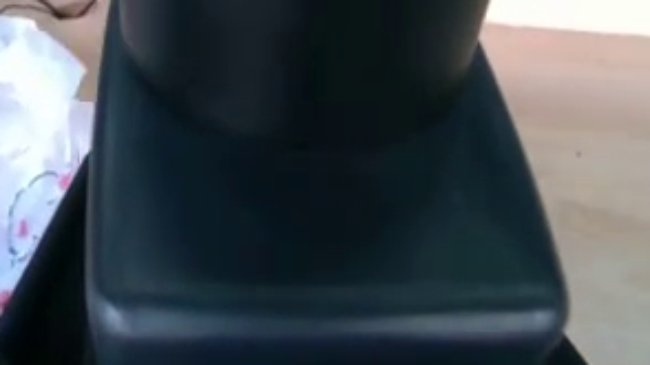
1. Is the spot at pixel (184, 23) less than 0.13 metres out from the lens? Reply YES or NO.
YES.
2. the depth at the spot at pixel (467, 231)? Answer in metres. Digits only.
0.067
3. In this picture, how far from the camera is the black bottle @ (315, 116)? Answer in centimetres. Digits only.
6.8
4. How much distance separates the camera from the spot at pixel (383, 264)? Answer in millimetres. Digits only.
63
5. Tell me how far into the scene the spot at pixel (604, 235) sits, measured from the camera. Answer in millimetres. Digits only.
409
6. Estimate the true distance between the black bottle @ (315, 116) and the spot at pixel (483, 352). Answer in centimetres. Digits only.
2.5
